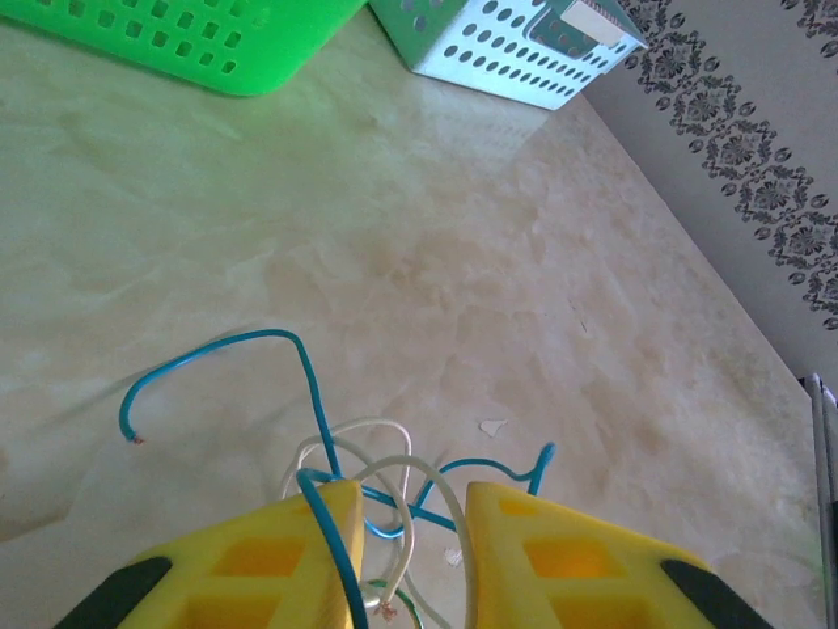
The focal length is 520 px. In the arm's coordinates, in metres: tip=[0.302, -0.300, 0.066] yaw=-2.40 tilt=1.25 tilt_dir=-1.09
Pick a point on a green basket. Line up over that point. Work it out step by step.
Green basket: pixel (231, 46)
Where the gripper would land: (286, 564)
Offset right in the picture ≈ -0.063 m
Offset up in the picture ≈ 0.139 m
Picture right, in the arm's axes = (cos(yaw), sin(yaw)) = (cos(-2.40), sin(-2.40)) = (-0.737, -0.675)
Picture up, in the arm's axes = (-sin(yaw), cos(yaw)) = (0.675, -0.737)
Move = offset right × picture right + offset up × picture up = -0.063 × (-0.737, -0.675) + 0.139 × (0.675, -0.737) = (0.140, -0.060) m
Target = tip + move = (0.302, -0.300) + (0.140, -0.060) = (0.442, -0.360) m
Length of the move = √(0.140² + (-0.060)²) = 0.152 m
Already lined up (within 0.02 m)? 0.152 ≥ 0.02, so no
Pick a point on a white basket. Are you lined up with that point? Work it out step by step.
White basket: pixel (464, 42)
Where the gripper would land: (286, 564)
Offset right in the picture ≈ 0.038 m
Offset up in the picture ≈ 0.274 m
Picture right, in the arm's axes = (cos(yaw), sin(yaw)) = (cos(-2.40), sin(-2.40)) = (-0.737, -0.675)
Picture up, in the arm's axes = (-sin(yaw), cos(yaw)) = (0.675, -0.737)
Move = offset right × picture right + offset up × picture up = 0.038 × (-0.737, -0.675) + 0.274 × (0.675, -0.737) = (0.157, -0.228) m
Target = tip + move = (0.302, -0.300) + (0.157, -0.228) = (0.459, -0.528) m
Length of the move = √(0.157² + (-0.228)²) = 0.277 m
Lined up (within 0.02 m)? 0.277 ≥ 0.02, so no
